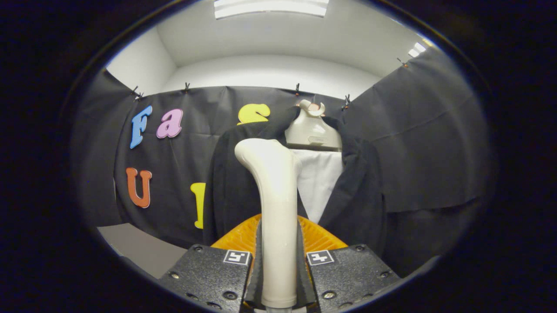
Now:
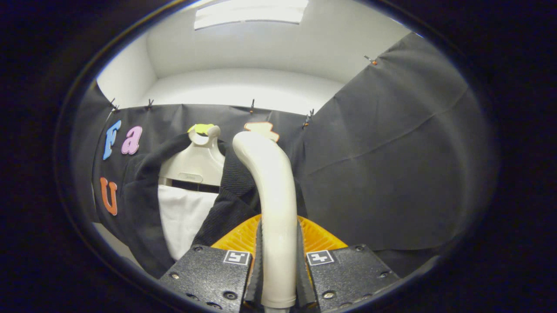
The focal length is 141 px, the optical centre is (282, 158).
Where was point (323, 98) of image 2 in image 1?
[352, 84]
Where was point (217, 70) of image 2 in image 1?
[247, 56]
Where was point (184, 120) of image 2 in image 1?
[232, 100]
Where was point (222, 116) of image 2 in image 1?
[272, 97]
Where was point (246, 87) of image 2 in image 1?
[284, 73]
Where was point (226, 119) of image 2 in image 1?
[276, 100]
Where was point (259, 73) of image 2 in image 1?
[290, 60]
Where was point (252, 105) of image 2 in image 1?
[297, 88]
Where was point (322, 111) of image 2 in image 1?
[362, 97]
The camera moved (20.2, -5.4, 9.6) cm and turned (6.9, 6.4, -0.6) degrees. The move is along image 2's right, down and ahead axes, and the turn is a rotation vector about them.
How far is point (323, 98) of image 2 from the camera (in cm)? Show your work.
Same point in image 1: (352, 84)
Lens distortion: too large to triangulate
Depth by eye ~ 123.1 cm
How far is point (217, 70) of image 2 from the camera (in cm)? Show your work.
Same point in image 1: (247, 56)
Lens distortion: too large to triangulate
Depth by eye ~ 110.5 cm
